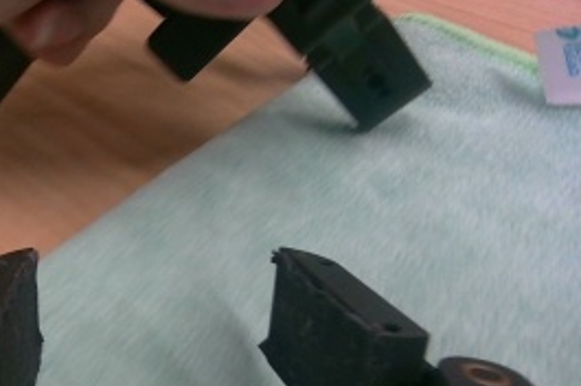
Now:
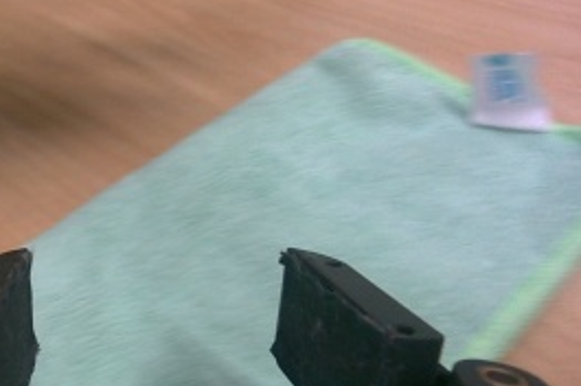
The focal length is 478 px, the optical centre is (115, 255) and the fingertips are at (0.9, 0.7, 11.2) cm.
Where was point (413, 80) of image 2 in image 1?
[470, 59]
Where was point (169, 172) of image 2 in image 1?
[188, 178]
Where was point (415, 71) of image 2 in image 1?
[472, 47]
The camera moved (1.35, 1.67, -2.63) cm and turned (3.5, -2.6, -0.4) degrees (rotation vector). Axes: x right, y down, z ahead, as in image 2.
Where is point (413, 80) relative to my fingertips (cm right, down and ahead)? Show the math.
Match in image 1: (470, 59)
Lens distortion: small
Corrected for the turn = (470, 59) rotated by (-3.5, 2.6, 0.4) degrees = (497, 89)
Shift in x = 497 - 413 = 84 px
Pixels from centre = 497 - 115 = 382 px
Depth = (focal length * move right - pixels from centre * move ahead) / shift = (478 * 1.35 - 382 * (-2.63)) / 84 = (645.3 - (-1004.66)) / 84 = 1649.96 / 84 = 19.6 cm
Right of the camera: about 12.4 cm
Down from the camera: about -7.3 cm
Offset = (right, down, depth) - fingertips = (12.4, -7.3, 19.6) - (0.9, 0.7, 11.2) = (11.5, -8.0, 8.4) cm
Between the fingers? no
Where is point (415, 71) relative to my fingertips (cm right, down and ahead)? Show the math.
Match in image 1: (472, 47)
Lens distortion: small
Corrected for the turn = (472, 47) rotated by (-3.5, 2.6, 0.4) degrees = (499, 77)
Shift in x = 499 - 415 = 84 px
Pixels from centre = 499 - 115 = 384 px
Depth = (focal length * move right - pixels from centre * move ahead) / shift = (478 * 1.35 - 384 * (-2.63)) / 84 = (645.3 - (-1009.92)) / 84 = 1655.22 / 84 = 19.7 cm
Right of the camera: about 12.5 cm
Down from the camera: about -7.7 cm
Offset = (right, down, depth) - fingertips = (12.5, -7.7, 19.7) - (0.9, 0.7, 11.2) = (11.6, -8.4, 8.5) cm
Between the fingers? no
